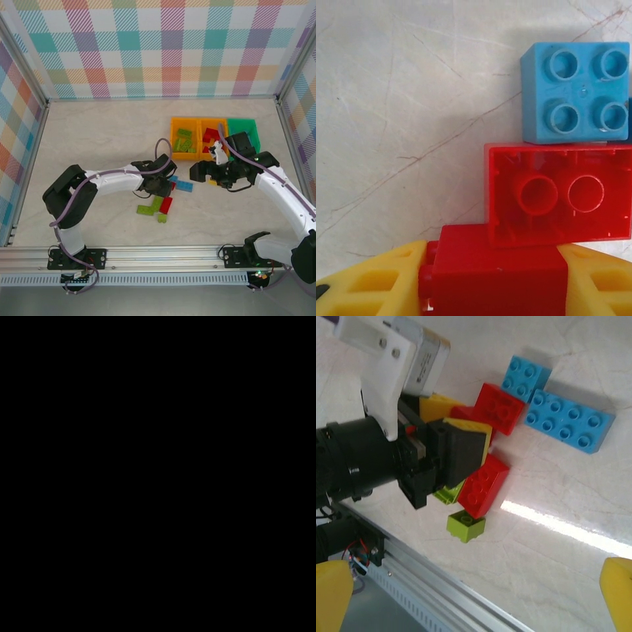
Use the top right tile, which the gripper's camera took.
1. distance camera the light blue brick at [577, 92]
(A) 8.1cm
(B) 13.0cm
A
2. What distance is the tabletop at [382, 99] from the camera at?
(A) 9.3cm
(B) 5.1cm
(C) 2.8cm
A
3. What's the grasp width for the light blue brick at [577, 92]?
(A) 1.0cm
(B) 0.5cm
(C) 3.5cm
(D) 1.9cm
C
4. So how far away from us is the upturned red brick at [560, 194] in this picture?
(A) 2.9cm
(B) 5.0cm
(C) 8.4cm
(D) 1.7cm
C
